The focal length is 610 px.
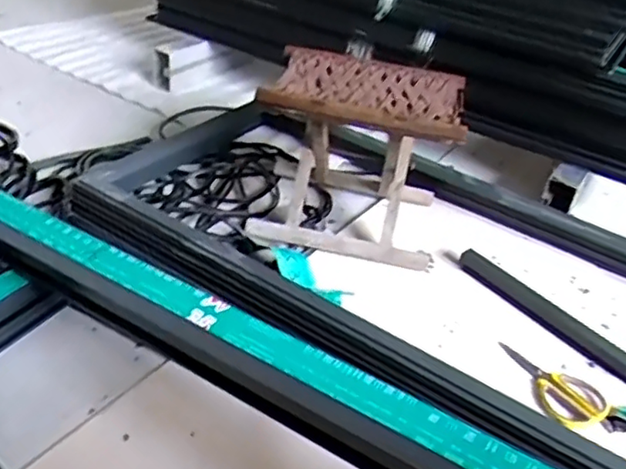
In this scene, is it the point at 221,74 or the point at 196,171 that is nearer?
the point at 196,171

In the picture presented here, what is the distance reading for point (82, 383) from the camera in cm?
79.1

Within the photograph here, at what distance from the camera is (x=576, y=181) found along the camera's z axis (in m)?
1.125

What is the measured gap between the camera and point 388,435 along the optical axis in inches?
22.28

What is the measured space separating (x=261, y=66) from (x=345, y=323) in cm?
98.8

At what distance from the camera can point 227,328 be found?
0.671 m

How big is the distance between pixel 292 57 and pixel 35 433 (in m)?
0.704

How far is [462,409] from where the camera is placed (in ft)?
2.472

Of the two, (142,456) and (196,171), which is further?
(196,171)

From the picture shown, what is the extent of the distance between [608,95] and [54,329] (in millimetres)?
983

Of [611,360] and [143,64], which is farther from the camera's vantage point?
[143,64]

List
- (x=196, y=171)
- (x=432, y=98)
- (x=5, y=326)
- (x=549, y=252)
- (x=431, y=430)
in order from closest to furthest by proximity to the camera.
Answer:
(x=431, y=430)
(x=5, y=326)
(x=432, y=98)
(x=549, y=252)
(x=196, y=171)

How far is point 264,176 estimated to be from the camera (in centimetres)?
122.2

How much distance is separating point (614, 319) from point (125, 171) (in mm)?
932

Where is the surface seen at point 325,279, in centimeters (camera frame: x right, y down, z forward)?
(2.2, 7.9, 106.2)

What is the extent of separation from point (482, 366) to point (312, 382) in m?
0.395

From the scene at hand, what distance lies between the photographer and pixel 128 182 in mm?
1224

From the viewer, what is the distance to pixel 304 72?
1047mm

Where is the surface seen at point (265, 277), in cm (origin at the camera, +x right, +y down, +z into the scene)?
(-6.9, 6.3, 89.2)

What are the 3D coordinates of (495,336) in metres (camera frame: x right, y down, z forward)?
(0.278, 0.156, 0.934)

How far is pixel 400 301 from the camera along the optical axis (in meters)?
1.031

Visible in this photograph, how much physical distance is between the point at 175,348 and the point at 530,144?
0.850 metres

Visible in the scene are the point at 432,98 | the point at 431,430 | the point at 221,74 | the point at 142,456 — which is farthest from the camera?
the point at 221,74
